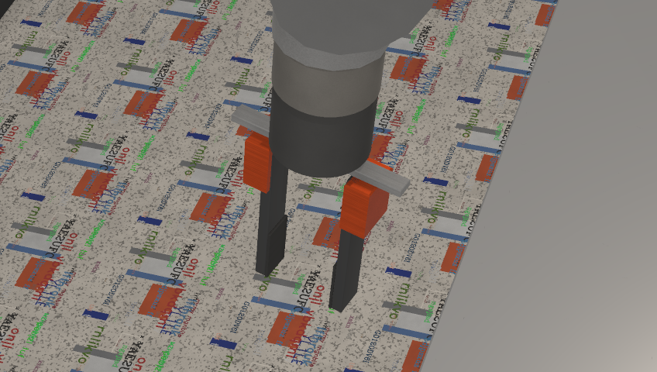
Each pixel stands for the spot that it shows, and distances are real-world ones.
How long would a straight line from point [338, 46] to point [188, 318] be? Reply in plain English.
distance from point [338, 46] to point [188, 318] is roughly 1.79 m
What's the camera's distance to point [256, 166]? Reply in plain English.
From the viewpoint of this photo, point [256, 166] is 1.03 m away.
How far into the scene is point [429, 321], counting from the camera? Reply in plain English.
The depth of point [429, 321] is 2.60 m.
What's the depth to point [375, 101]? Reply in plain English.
Judging by eye, point [375, 101] is 0.97 m from the camera.
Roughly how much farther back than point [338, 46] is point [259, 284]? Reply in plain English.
Depth-wise, point [259, 284] exceeds point [338, 46] by 1.79 m.
